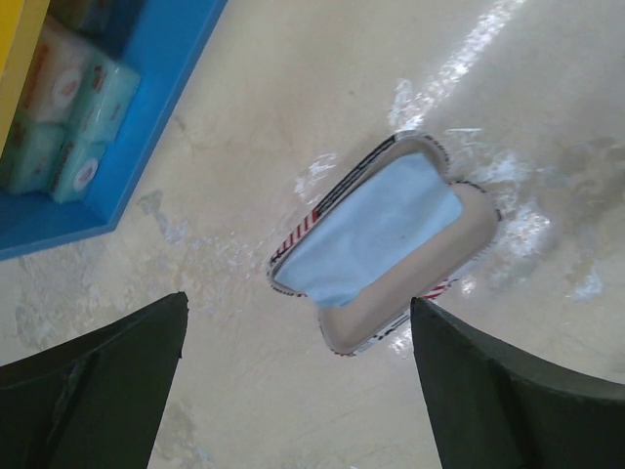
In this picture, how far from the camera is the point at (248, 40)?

0.299 m.

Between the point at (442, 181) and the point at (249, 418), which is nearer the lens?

The point at (442, 181).

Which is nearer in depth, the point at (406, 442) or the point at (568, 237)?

The point at (568, 237).

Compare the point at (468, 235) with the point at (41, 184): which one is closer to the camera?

The point at (468, 235).

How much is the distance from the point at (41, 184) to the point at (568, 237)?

0.429 m.

